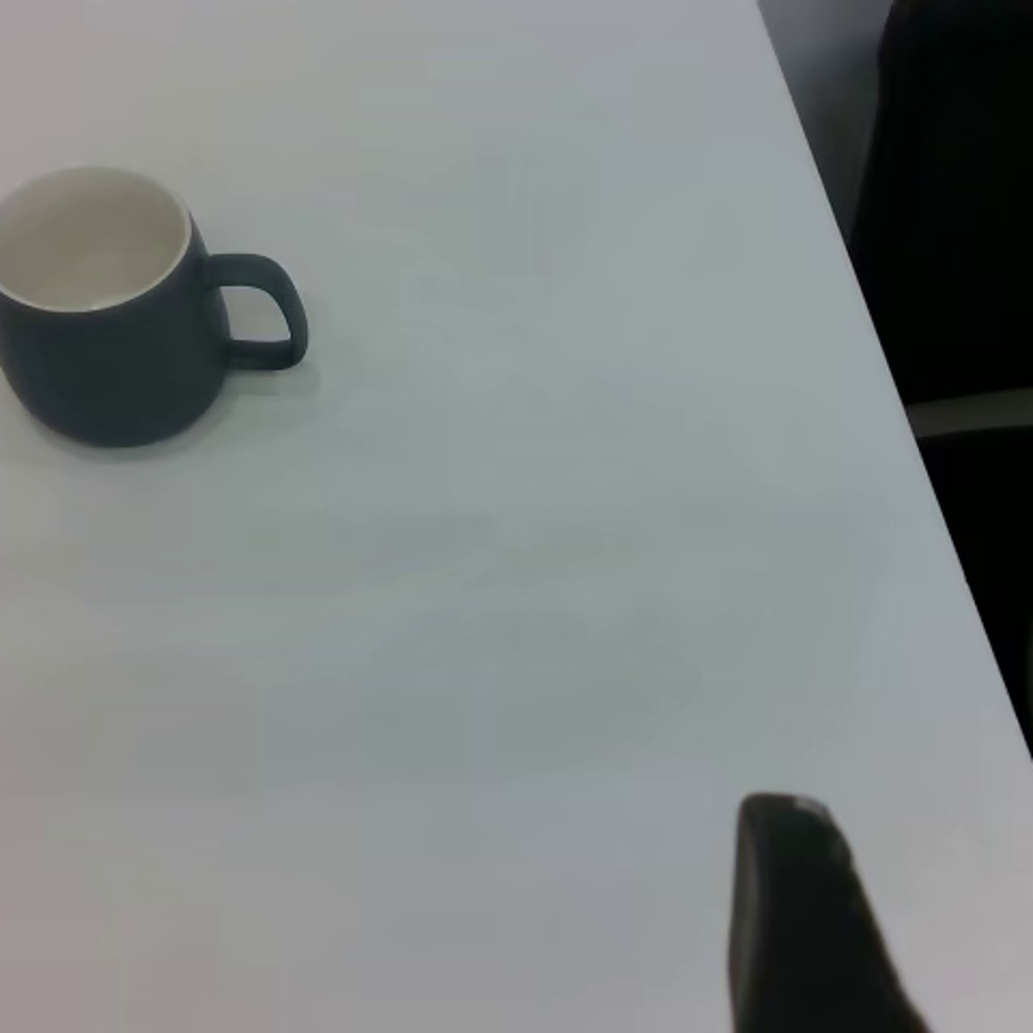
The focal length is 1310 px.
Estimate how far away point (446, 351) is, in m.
0.61
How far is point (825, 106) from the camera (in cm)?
89.1
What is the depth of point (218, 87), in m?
0.69
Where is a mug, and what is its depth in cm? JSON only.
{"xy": [117, 349], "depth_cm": 51.5}
